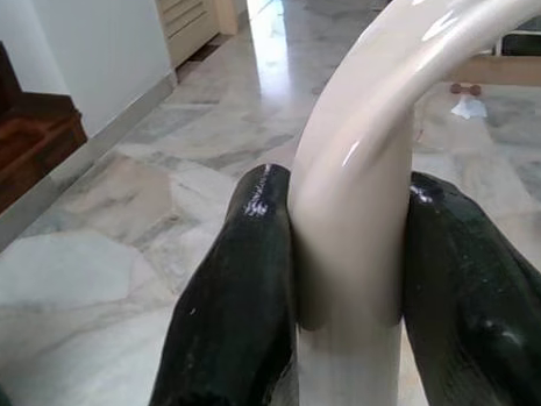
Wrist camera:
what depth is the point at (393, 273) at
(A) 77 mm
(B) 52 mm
(A)
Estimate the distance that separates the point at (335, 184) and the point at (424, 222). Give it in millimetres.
16 mm
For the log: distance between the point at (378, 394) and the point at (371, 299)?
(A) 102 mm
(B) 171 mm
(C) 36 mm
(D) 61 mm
(C)
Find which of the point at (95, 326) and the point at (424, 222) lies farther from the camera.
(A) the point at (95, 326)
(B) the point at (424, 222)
(A)
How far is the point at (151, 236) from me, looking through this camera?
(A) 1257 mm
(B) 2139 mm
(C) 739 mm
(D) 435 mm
(A)
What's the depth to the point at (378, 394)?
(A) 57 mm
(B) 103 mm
(B)
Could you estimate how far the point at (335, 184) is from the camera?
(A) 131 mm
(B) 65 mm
(B)
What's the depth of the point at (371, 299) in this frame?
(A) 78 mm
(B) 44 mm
(A)
